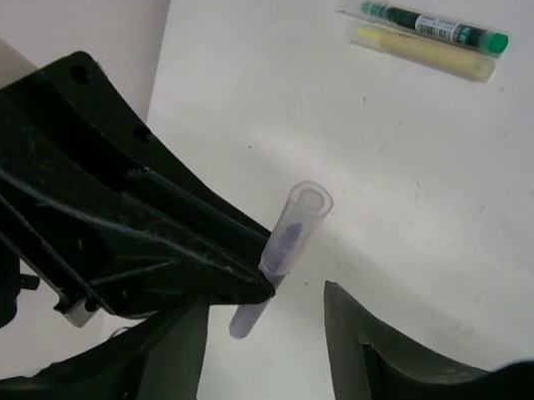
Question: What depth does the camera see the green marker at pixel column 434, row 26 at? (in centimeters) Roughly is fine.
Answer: about 23 cm

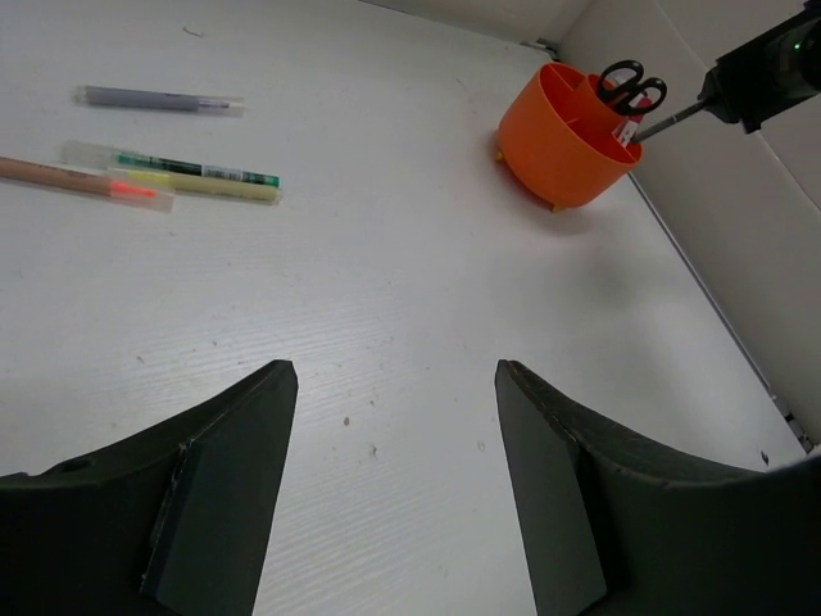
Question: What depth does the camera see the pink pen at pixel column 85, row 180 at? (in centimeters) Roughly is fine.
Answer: about 32 cm

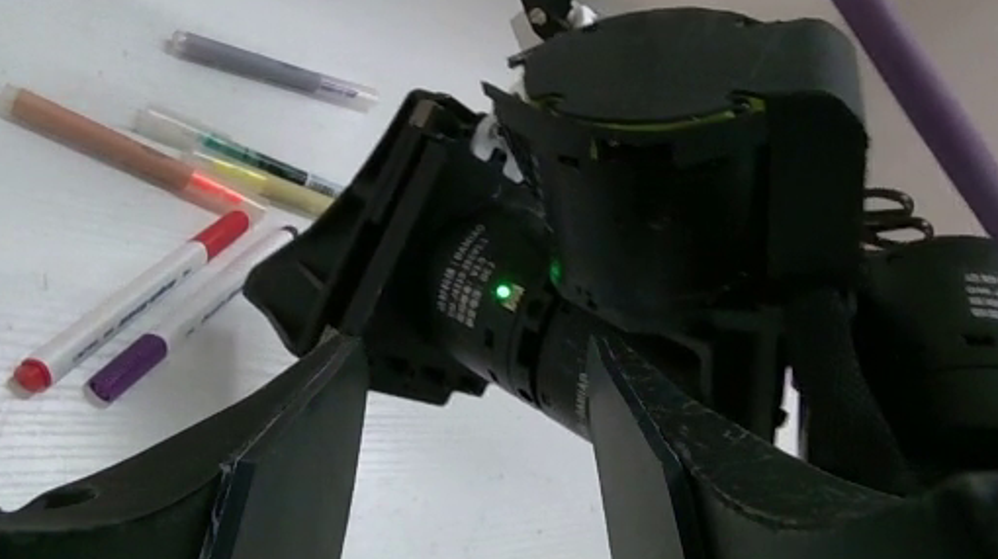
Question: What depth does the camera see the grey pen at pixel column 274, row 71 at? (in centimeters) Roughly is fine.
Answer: about 42 cm

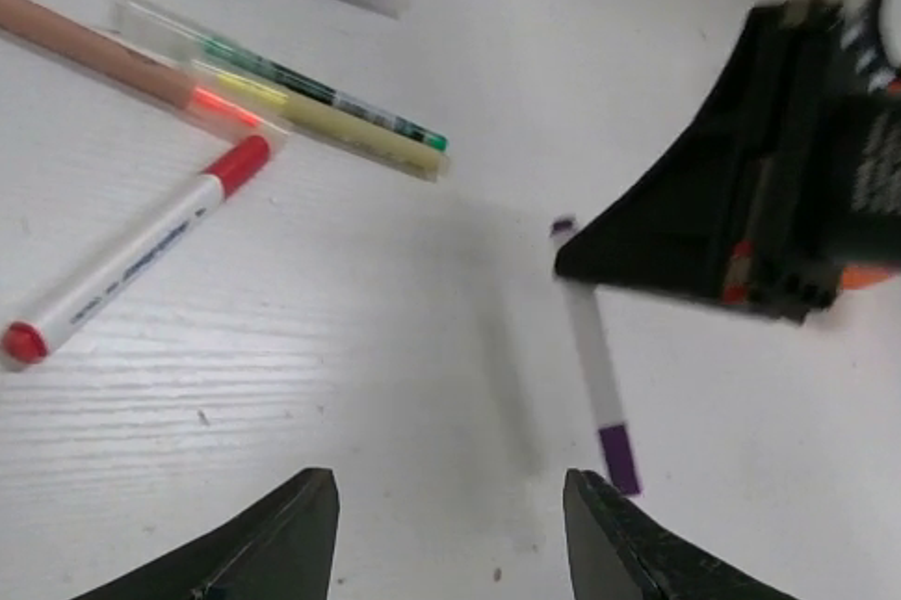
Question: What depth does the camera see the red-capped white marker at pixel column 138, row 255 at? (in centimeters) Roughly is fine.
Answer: about 24 cm

